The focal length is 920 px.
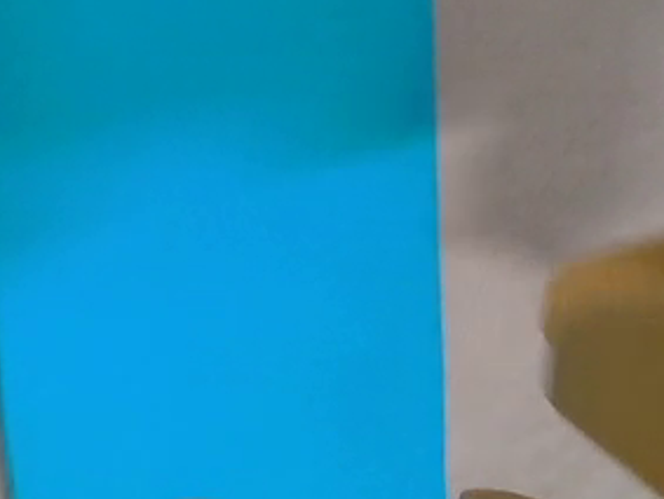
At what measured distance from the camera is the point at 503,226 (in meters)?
0.21

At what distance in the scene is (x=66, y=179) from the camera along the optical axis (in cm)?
13.4

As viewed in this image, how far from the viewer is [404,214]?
0.18 metres

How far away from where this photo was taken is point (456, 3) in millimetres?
185

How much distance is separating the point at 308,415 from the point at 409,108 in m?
0.06

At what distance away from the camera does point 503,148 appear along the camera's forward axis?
0.20 metres

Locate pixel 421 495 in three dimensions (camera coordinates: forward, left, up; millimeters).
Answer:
(204, -20, -54)

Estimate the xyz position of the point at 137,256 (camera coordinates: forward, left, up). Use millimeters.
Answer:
(145, 31, -1)

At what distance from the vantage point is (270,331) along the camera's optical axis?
16.7 centimetres

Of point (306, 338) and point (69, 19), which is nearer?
point (69, 19)

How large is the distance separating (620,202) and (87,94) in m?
0.16

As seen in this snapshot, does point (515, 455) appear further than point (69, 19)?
Yes

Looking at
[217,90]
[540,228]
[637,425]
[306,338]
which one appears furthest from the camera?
[540,228]

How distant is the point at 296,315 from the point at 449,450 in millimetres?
61

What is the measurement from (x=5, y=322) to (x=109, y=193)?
0.02 meters

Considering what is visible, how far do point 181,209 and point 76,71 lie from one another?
0.094 feet

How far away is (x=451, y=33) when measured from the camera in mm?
185

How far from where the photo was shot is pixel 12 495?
13.7 centimetres

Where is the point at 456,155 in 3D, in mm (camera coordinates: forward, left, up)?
(193, -26, 20)

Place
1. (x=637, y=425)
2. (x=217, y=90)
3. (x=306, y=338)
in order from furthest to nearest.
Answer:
1. (x=306, y=338)
2. (x=217, y=90)
3. (x=637, y=425)

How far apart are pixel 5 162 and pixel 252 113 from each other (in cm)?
4.4

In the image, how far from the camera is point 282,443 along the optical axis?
0.17 meters

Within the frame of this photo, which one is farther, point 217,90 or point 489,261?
point 489,261
